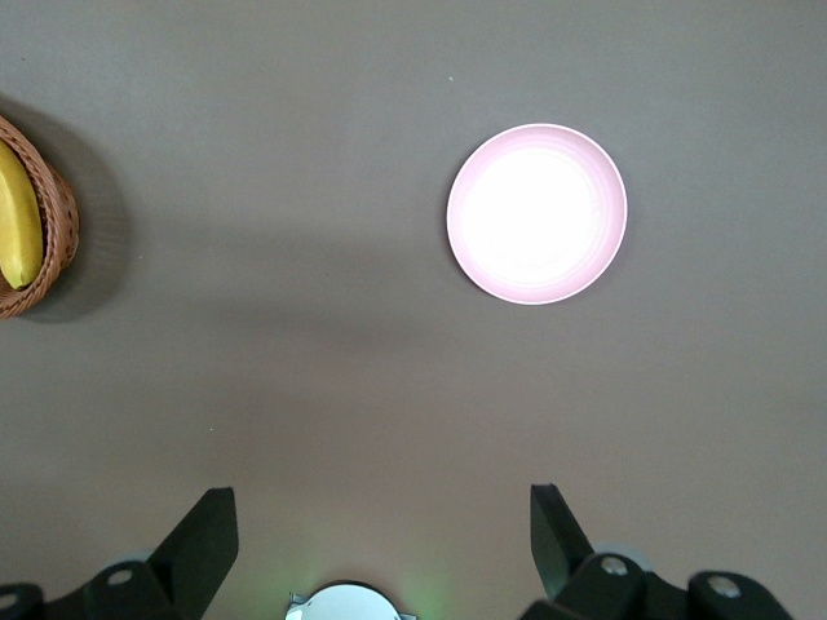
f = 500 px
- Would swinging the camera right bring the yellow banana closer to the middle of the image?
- no
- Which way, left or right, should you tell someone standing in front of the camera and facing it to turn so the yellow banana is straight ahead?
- right
